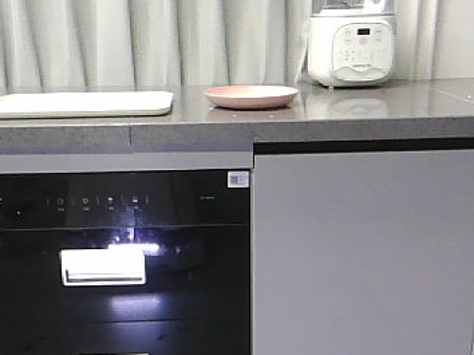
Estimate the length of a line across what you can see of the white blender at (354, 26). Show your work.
Actual size ~ 20.0 cm
Edge pixels: (309, 26), (394, 26)
Apparent size = 394 - 309 = 85 px
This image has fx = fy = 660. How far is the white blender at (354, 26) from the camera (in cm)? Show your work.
Depth = focal length * actual size / apparent size = 660 * 20.0 / 85 = 155.3 cm
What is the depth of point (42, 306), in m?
1.336
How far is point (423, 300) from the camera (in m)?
1.350
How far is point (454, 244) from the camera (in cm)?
130.5
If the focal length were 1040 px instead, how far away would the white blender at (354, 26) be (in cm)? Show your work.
Depth = focal length * actual size / apparent size = 1040 * 20.0 / 85 = 244.7 cm
